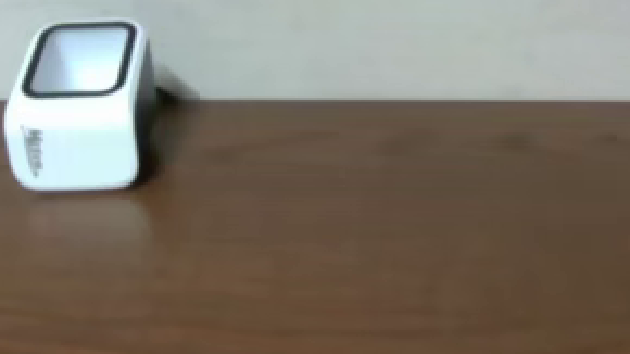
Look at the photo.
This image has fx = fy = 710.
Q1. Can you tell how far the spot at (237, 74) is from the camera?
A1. 616 mm.

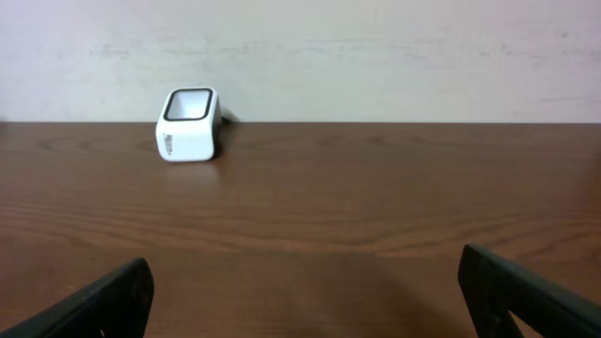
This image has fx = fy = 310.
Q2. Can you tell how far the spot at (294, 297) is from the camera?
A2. 277 mm.

